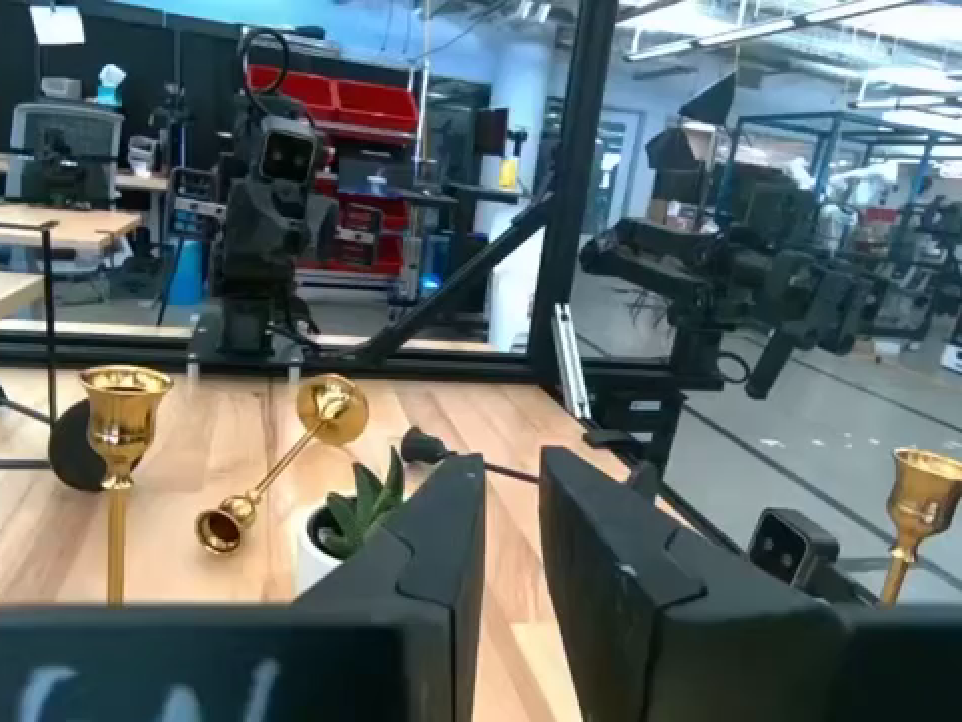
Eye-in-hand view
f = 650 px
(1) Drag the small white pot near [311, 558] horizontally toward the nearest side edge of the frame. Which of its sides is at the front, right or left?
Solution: Left.
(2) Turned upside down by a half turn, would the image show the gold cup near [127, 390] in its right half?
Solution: Yes.
